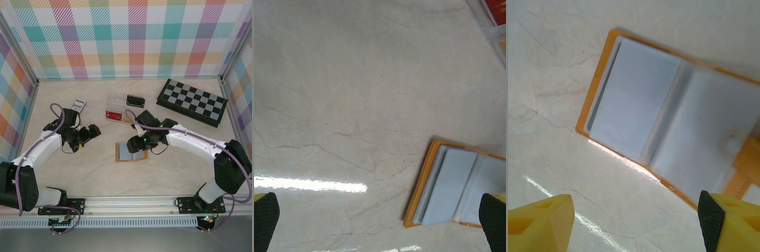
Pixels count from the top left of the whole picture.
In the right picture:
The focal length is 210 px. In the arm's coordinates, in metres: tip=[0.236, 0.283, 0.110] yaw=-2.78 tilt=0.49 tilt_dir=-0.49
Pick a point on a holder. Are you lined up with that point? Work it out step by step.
Holder: at (683, 123)
Spot straight below the gripper: (670, 158)
Gap right in the picture ≈ 0.010 m
Gap up in the picture ≈ 0.030 m
Picture right, in the arm's axes = (cos(yaw), sin(yaw)) = (cos(-2.78), sin(-2.78)) = (-0.935, -0.354)
Picture up, in the arm's axes = (-sin(yaw), cos(yaw)) = (0.354, -0.935)
Move = gap right · picture right + gap up · picture up = 0.010 · (-0.935, -0.354) + 0.030 · (0.354, -0.935) = (0.001, -0.032) m
New position = tip + move = (0.236, 0.283) + (0.001, -0.032) = (0.237, 0.251) m
Length of the move = √(0.001² + (-0.032)²) = 0.032 m
Lined up (within 0.02 m)? 0.032 ≥ 0.02, so no
